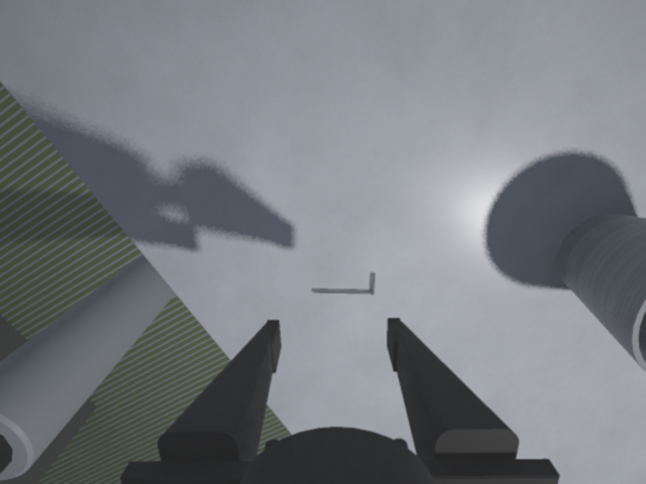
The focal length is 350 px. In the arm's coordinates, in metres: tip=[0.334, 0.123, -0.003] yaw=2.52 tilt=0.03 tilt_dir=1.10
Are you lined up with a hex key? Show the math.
Hex key: pixel (350, 291)
Where the gripper would land: (331, 265)
Error right in the image ≈ 0.014 m
Error up in the image ≈ -0.021 m
Image right, in the arm's axes = (cos(yaw), sin(yaw)) = (cos(2.52), sin(2.52)) = (-0.813, 0.582)
Image up, in the arm's axes = (-sin(yaw), cos(yaw)) = (-0.582, -0.813)
Move = error right × image right + error up × image up = 0.014 × (-0.813, 0.582) + (-0.021) × (-0.582, -0.813) = (0.001, 0.025) m
New position = tip + move = (0.334, 0.123) + (0.001, 0.025) = (0.335, 0.148) m
Length of the move = √(0.001² + 0.025²) = 0.025 m
Lined up (within 0.02 m)? 0.025 ≥ 0.02, so no
